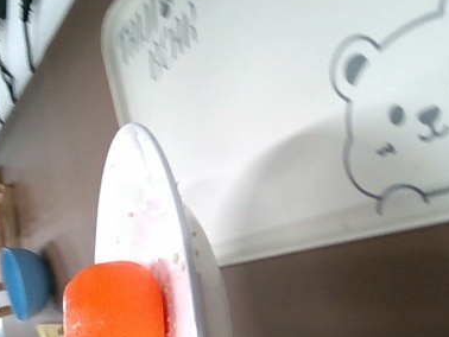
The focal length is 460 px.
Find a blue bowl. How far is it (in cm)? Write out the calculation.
Position in the image: (26, 274)
Edge pixels: (18, 248), (37, 310)
Span in pixels = sqrt((37 - 18)^2 + (310 - 248)^2) = 65 px
Real span ≈ 11.2 cm
Distance from the camera = focal length * real span / span in pixels = 460 * 11.2 / 65 = 79.3 cm
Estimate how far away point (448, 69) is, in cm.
22.0
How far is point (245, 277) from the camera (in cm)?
37.4
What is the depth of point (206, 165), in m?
0.38
